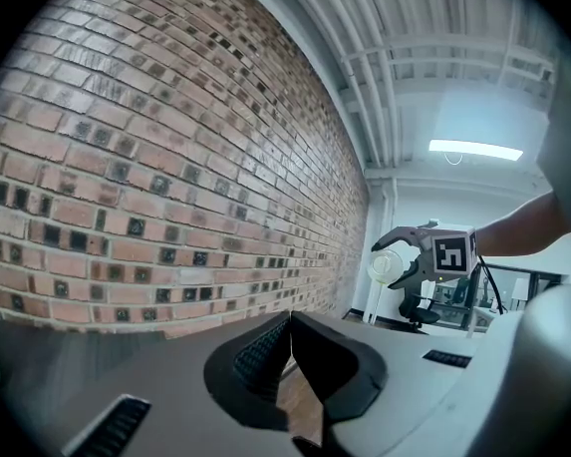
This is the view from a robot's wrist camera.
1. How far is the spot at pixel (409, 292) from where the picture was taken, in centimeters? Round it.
173 centimeters
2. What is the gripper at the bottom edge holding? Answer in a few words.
Nothing, it's empty
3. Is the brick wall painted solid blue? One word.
No
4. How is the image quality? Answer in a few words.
Slightly blurry, with fisheye distortion
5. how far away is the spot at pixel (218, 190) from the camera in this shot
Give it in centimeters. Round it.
46 centimeters
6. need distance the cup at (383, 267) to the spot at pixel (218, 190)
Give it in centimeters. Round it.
51 centimeters
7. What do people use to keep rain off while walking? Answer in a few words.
An umbrella or raincoat
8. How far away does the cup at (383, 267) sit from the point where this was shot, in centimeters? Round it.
29 centimeters
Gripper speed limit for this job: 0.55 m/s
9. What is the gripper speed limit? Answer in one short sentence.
The gripper speed limit is 0.55 m/s.
